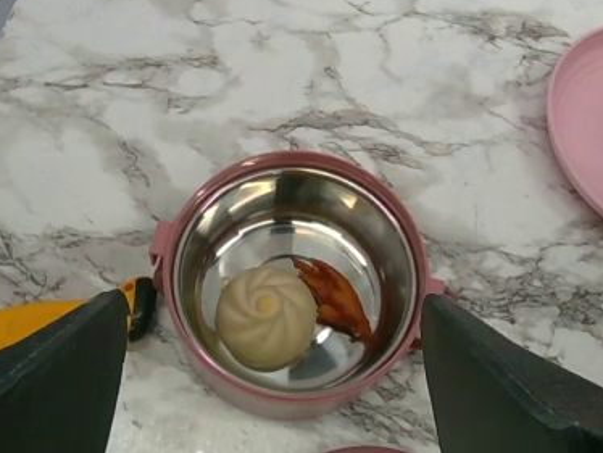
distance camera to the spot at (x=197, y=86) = 46.7 centimetres.
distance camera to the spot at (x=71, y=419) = 11.3 centimetres.
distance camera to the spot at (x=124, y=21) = 48.7 centimetres.
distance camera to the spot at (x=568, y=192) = 45.5 centimetres.
